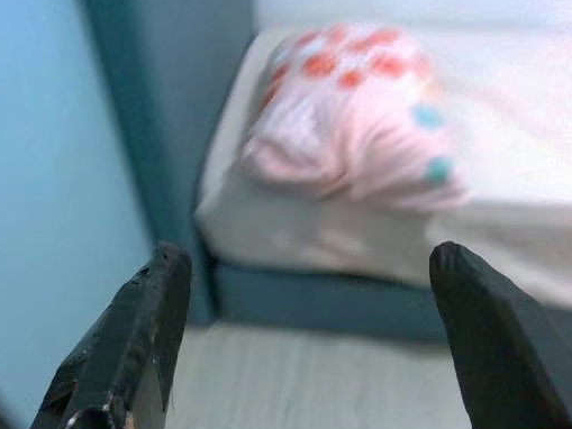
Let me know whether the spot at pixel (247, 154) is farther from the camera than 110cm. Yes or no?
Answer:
No
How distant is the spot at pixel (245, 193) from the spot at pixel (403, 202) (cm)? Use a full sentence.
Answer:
The spot at pixel (403, 202) and the spot at pixel (245, 193) are 27.3cm apart.
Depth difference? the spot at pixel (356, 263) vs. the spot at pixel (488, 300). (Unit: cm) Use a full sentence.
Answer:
The depth of the spot at pixel (356, 263) minus the depth of the spot at pixel (488, 300) comes out to 79.0cm.
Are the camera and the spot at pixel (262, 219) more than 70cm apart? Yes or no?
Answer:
Yes
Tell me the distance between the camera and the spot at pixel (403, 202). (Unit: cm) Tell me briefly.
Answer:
The depth of the spot at pixel (403, 202) is 75.9cm.
